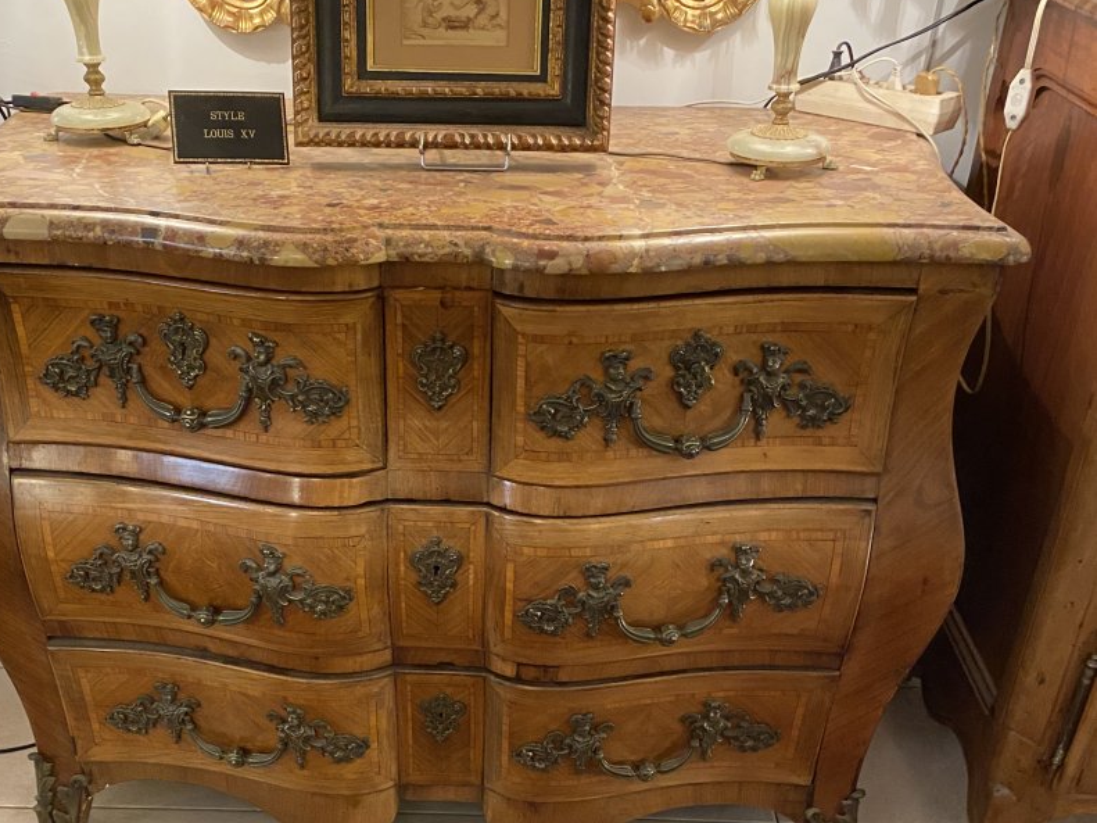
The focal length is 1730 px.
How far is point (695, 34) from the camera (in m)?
2.203
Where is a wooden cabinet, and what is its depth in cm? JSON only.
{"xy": [455, 469], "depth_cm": 187.5}
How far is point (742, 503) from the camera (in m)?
1.890
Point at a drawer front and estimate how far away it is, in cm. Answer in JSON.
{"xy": [696, 387], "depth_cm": 180.5}
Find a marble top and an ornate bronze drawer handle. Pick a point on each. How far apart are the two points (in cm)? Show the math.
Marble top: at (465, 215), depth ≈ 176.2 cm
Ornate bronze drawer handle: at (689, 390), depth ≈ 180.5 cm
Gap across the image ≈ 29.1 cm
Depth gap = 180.5 − 176.2 = 4.3 cm
Straight-line distance = √(gap across the image² + depth gap²) = √(29.1² + 4.3²) = 29.4 cm
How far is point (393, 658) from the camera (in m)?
2.017
